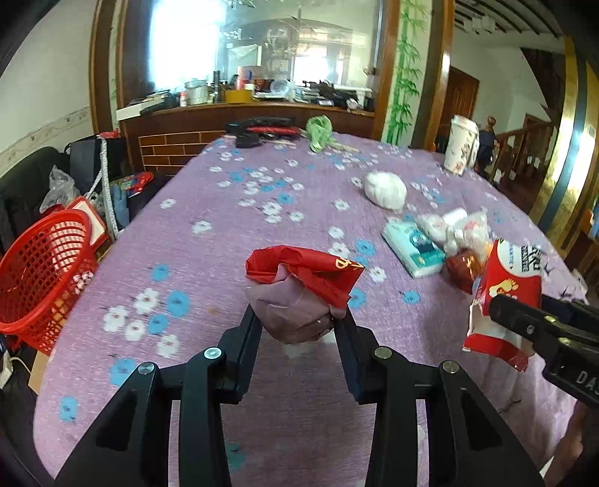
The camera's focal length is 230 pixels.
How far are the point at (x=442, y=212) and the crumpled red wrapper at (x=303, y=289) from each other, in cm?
37.5cm
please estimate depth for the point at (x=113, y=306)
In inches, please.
6.1in
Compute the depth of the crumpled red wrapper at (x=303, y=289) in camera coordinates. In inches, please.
3.7in
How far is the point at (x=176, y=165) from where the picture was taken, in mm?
917mm
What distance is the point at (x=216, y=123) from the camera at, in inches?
30.5in
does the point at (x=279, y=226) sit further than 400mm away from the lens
no
